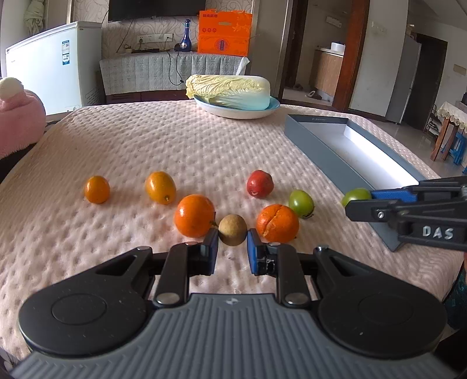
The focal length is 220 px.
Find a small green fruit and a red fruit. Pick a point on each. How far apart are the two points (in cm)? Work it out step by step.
Small green fruit: at (300, 201), depth ≈ 22.6 cm
Red fruit: at (260, 184), depth ≈ 24.2 cm
Difference in the image plane ≈ 4.6 cm
Depth difference = 24.2 − 22.6 = 1.6 cm
Distance = √(difference in the image plane² + depth difference²) = √(4.6² + 1.6²) = 4.9 cm
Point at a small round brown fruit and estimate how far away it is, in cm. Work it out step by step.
Position in the image: (232, 226)
Edges: (232, 214), (232, 246)
Size in pixels = 246 − 214 = 32 px
Physical size ≈ 2.3 cm
Distance = focal length × physical size / size in pixels = 220 × 2.3 / 32 = 15.8 cm
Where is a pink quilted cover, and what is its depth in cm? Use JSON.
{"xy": [54, 234], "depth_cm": 16.7}
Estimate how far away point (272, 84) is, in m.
2.125
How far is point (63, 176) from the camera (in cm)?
24.2
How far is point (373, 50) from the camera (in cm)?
195.6
